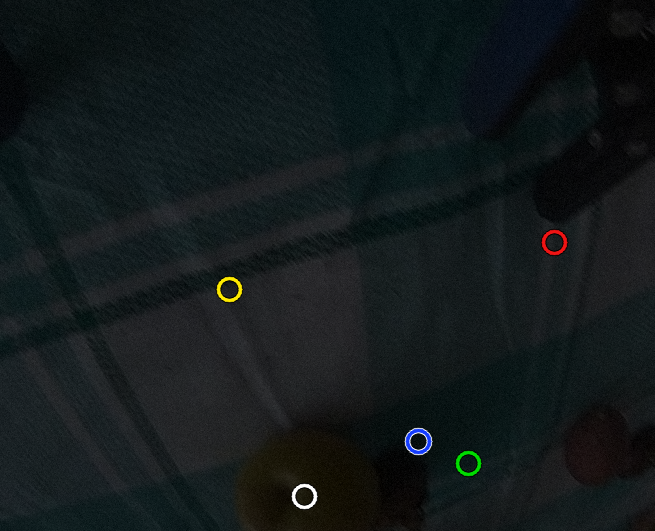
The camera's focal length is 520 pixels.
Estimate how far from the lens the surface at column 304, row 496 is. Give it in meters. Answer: approximately 0.154 metres
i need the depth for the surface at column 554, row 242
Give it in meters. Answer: approximately 0.178 metres
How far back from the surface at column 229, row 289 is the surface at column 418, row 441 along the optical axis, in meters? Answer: approximately 0.070 metres
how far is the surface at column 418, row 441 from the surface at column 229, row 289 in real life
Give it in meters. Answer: approximately 0.120 metres
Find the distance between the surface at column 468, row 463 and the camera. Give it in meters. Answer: approximately 0.238 metres
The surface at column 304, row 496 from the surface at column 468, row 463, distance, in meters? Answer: approximately 0.117 metres
